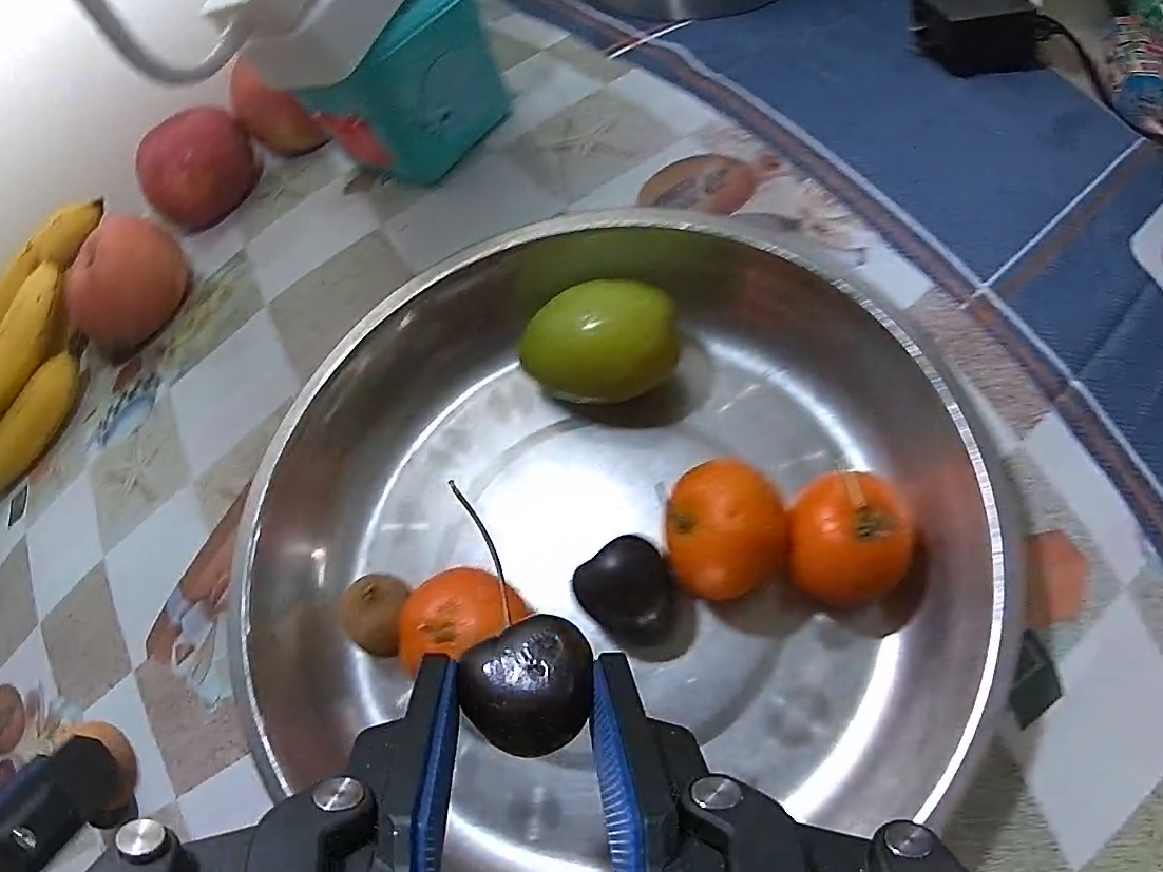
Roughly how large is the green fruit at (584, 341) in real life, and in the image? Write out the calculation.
Physical size ≈ 5.0 cm
Edges: (520, 341), (678, 341)
Size in the image = 678 - 520 = 158 px
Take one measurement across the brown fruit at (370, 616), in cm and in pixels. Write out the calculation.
Physical size ≈ 2.4 cm
Edges: (364, 650), (379, 573)
Size in the image = sqrt((379 - 364)^2 + (650 - 573)^2) = 78 px
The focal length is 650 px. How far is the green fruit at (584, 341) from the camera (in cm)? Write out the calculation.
Depth = focal length * physical size / size in the image = 650 * 5.0 / 158 = 20.6 cm
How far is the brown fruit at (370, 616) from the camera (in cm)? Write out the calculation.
Depth = focal length * physical size / size in the image = 650 * 2.4 / 78 = 20.0 cm
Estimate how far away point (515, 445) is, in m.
0.22
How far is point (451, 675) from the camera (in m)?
0.11
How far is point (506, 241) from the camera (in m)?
0.21
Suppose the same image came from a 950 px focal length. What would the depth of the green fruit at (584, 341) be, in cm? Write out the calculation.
Depth = focal length * physical size / size in the image = 950 * 5.0 / 158 = 30.1 cm
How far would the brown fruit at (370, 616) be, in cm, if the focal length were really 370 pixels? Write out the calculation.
Depth = focal length * physical size / size in the image = 370 * 2.4 / 78 = 11.4 cm
